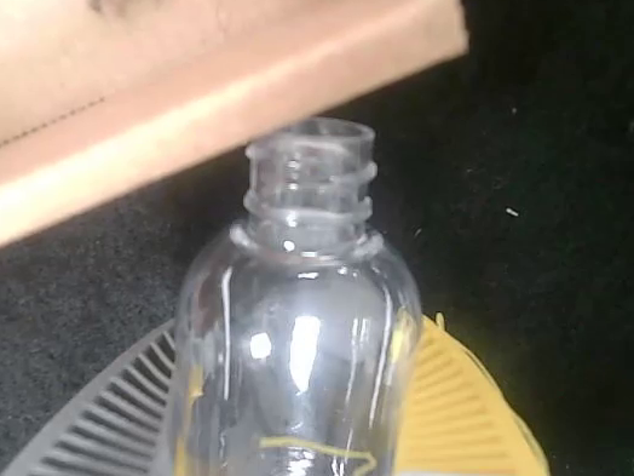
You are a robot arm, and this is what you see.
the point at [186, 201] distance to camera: 12 centimetres
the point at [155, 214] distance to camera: 12 centimetres
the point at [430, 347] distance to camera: 14 centimetres
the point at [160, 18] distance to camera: 11 centimetres
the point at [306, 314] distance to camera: 12 centimetres
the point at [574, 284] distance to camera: 13 centimetres
